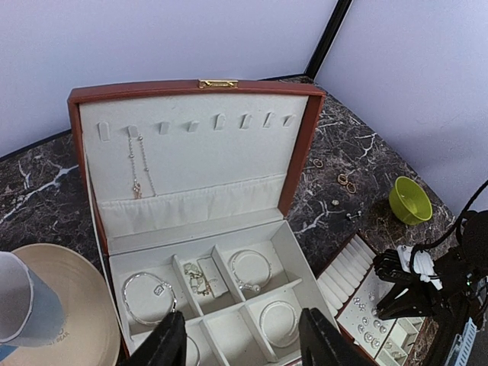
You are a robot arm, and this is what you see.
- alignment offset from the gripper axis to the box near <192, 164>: 1.9 inches to the left and 0.1 inches up.
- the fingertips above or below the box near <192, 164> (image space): Below.
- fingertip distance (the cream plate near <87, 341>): 9.9 inches.
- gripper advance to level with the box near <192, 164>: 7.0 inches.
